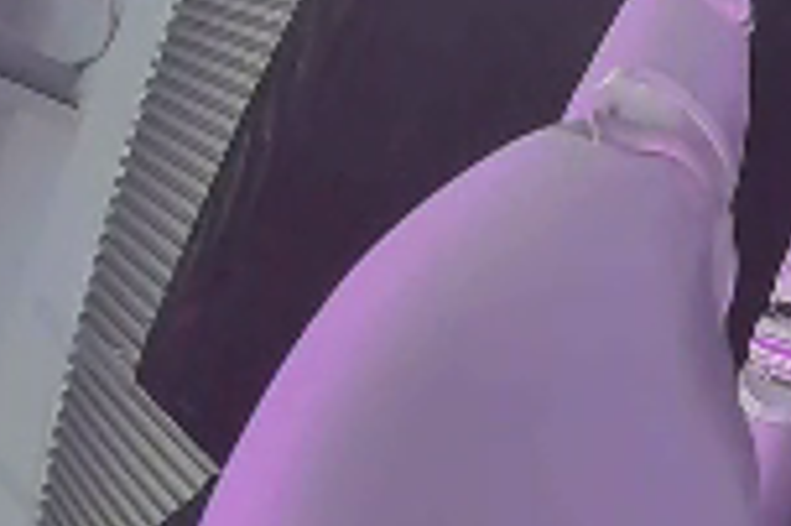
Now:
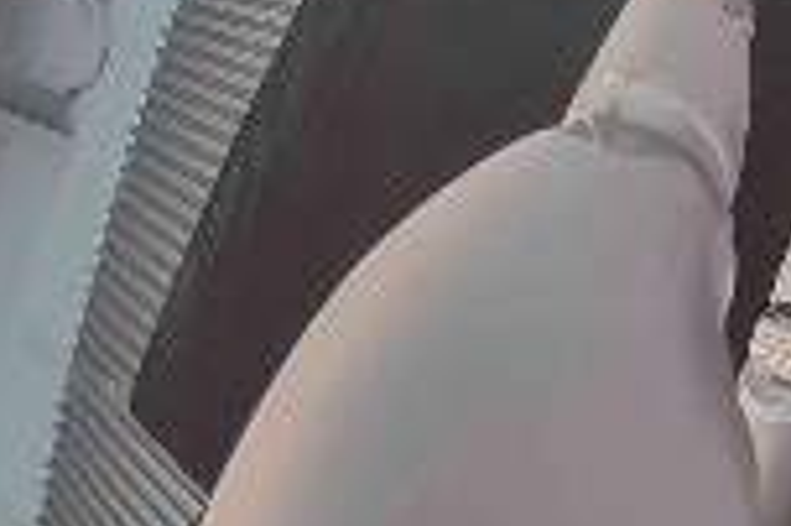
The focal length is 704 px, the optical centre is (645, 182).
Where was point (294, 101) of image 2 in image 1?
[302, 78]
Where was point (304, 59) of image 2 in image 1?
[313, 36]
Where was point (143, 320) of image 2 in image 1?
[150, 291]
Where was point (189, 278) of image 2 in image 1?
[197, 250]
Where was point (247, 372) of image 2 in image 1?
[253, 344]
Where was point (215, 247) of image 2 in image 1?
[223, 219]
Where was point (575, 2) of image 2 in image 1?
out of view
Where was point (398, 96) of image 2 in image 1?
[405, 75]
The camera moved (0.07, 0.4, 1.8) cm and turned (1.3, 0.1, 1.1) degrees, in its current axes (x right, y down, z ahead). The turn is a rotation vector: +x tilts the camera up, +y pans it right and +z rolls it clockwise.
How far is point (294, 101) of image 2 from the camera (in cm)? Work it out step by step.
Same point in image 1: (302, 78)
Lens distortion: too large to triangulate
Estimated depth ≈ 99.6 cm
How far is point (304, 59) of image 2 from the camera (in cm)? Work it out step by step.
Same point in image 1: (313, 36)
Lens distortion: too large to triangulate
Estimated depth ≈ 101.1 cm
